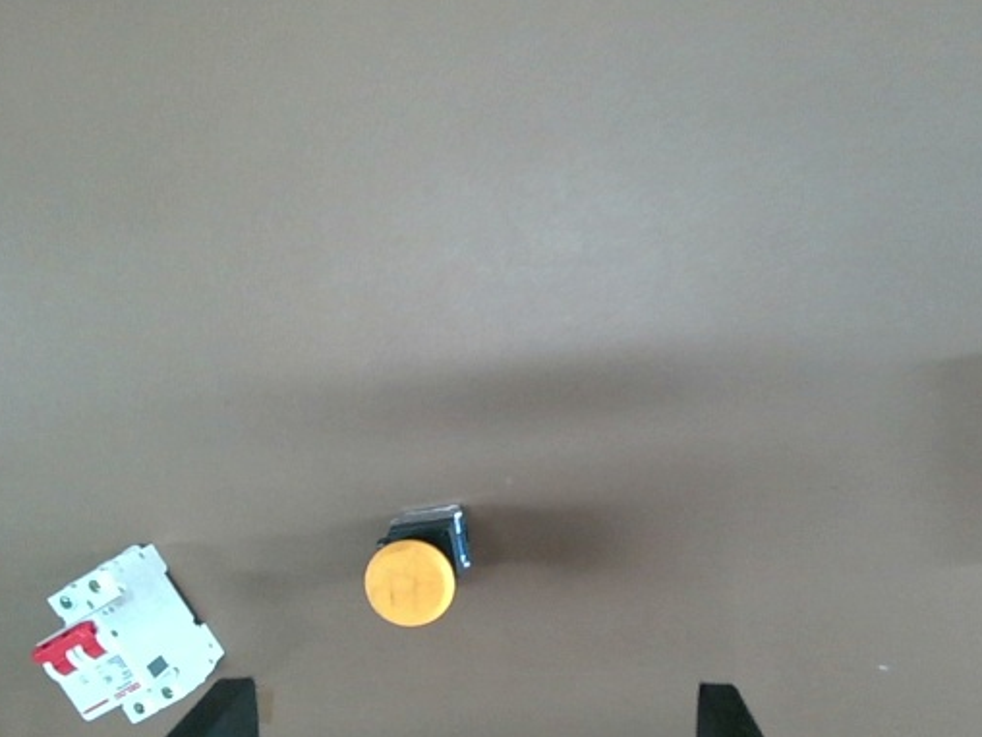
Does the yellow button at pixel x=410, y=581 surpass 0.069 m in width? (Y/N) N
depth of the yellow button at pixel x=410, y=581 approximately 12.8 in
